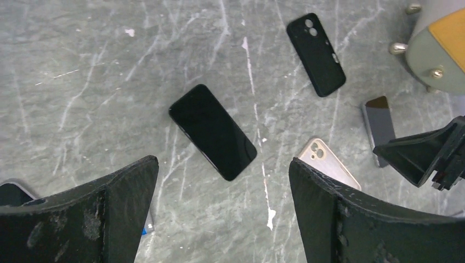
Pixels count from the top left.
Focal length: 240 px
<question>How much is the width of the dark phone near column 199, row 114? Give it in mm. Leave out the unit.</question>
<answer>69</answer>
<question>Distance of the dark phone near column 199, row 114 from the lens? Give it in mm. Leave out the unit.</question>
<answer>354</answer>
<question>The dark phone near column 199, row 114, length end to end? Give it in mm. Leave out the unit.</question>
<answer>146</answer>
